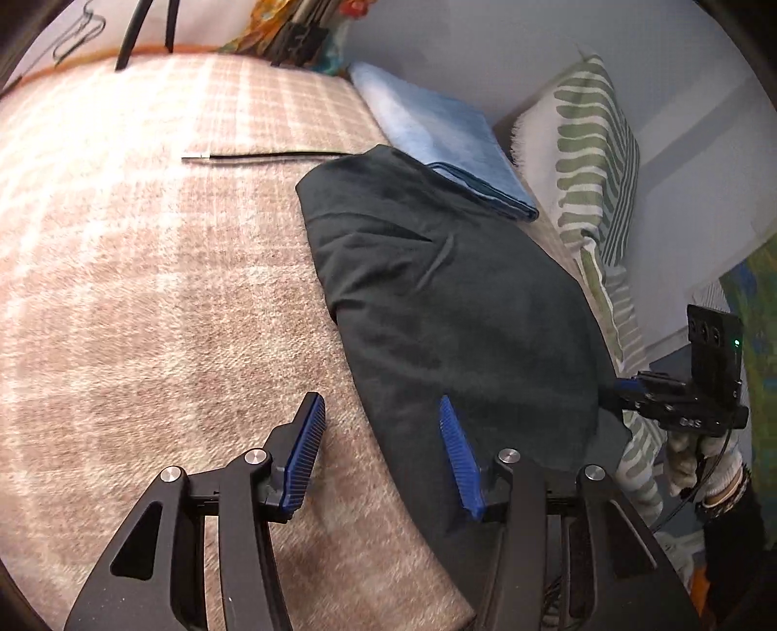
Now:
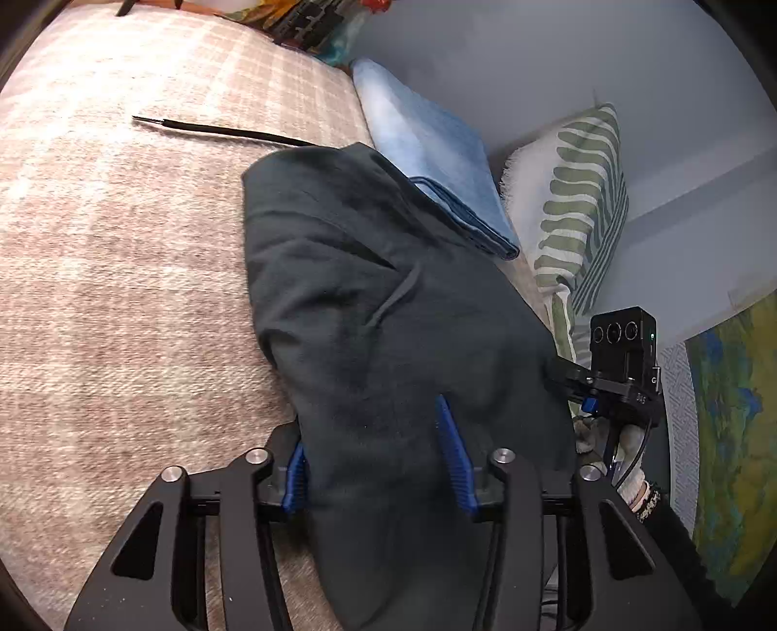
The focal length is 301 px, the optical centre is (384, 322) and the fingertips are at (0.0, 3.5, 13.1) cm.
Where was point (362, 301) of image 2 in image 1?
[410, 270]
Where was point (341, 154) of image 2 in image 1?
[370, 156]
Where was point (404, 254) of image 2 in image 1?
[438, 229]
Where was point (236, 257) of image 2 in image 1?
[303, 252]
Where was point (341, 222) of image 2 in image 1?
[382, 213]
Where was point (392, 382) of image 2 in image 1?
[443, 326]
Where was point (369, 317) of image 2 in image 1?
[418, 280]
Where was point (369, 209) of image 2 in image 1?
[402, 197]
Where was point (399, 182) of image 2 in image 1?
[421, 170]
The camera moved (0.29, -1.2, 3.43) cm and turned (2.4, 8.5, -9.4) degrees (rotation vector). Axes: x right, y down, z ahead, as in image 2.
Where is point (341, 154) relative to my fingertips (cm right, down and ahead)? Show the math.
In image 1: (370, 156)
Lens distortion: significant, but it mostly cancels in the depth
With the camera's turn undone = (370, 156) rotated by (-2.4, -8.5, 9.4) degrees = (352, 167)
Disparity in y = 167 − 154 = 13 px
Pixels from centre = 167 − 322 = -155 px
Depth = (focal length × move down − pixels from centre × move ahead) ÷ disparity = (301 × (-1.2) − (-155) × 3.43) ÷ 13 = (-361.2 − (-531.65)) ÷ 13 = 170.45 ÷ 13 = 13.1 cm
Right of the camera ≈ -2.1 cm
Down from the camera ≈ -8.3 cm
Offset = (right, down, depth) − fingertips = (-2.1, -8.3, 13.1) − (0.0, 3.5, 13.1) = (-2.1, -11.8, 0.0) cm
Between the fingers? no
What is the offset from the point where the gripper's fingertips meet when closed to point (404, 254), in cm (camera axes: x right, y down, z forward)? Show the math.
In image 1: (438, 229)
Lens distortion: small
With the camera's turn undone = (438, 229) rotated by (-2.4, -8.5, 9.4) degrees = (406, 250)
Disparity in y = 250 − 254 = -4 px, too small to triangulate
Depth by eye ≈ 14.9 cm
Right of the camera = (x − centre x) × depth ÷ focal length = (404 − 384) × 14.9 ÷ 301 = 1.0 cm
Down from the camera = (y − centre y) × depth ÷ focal length = (254 − 322) × 14.9 ÷ 301 = -3.4 cm
Offset = (right, down, depth) − fingertips = (1.0, -3.4, 14.9) − (0.0, 3.5, 13.1) = (1.0, -6.9, 1.8) cm
Between the fingers? no
